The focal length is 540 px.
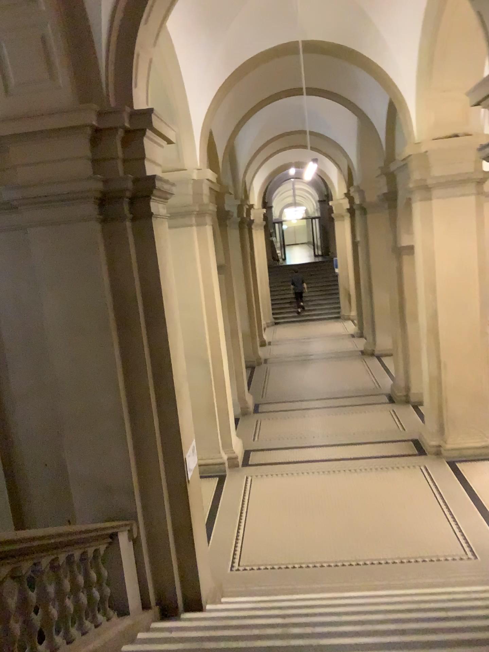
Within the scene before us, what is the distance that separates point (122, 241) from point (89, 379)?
1.13 metres

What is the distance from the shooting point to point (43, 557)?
3.18m

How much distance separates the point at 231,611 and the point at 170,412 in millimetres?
1699

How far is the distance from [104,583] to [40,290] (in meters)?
2.26

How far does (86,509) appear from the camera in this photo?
4.53m

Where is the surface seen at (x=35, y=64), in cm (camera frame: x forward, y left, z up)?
(391, 151, 187)

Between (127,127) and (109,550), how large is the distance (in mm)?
3202

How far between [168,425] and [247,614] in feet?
5.39

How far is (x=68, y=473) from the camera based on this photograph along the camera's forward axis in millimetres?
4508

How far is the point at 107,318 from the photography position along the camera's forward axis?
4266 mm

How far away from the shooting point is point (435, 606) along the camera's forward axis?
4.14 m

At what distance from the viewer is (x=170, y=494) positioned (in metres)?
4.73

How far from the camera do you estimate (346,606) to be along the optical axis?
437 cm

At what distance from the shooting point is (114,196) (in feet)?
14.1

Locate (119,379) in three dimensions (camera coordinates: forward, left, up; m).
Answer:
(4.41, 1.02, -0.45)

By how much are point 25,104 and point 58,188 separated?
63 cm

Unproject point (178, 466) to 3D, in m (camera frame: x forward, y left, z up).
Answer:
(4.79, 0.59, -1.25)

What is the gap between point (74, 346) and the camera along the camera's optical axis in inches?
169
